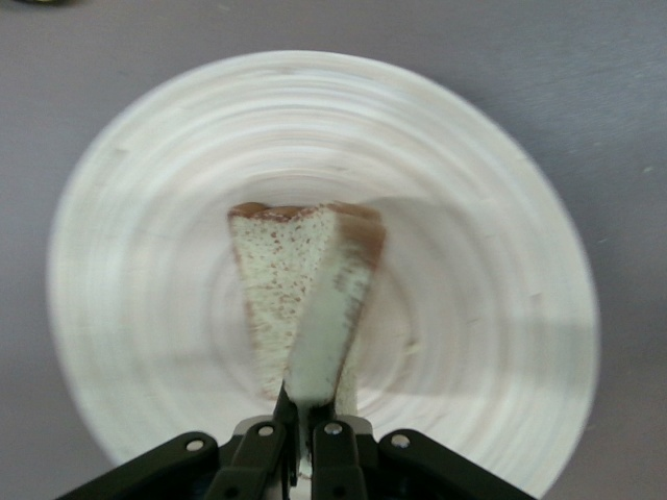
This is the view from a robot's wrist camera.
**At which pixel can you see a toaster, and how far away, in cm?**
I can't see the toaster here.

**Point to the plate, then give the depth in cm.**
(473, 208), 18.9 cm

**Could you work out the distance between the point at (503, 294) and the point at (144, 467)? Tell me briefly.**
A string stretched from the point at (503, 294) to the point at (144, 467) would measure 16.4 cm.

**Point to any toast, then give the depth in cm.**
(279, 284), 18.5 cm

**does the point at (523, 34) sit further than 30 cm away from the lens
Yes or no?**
no

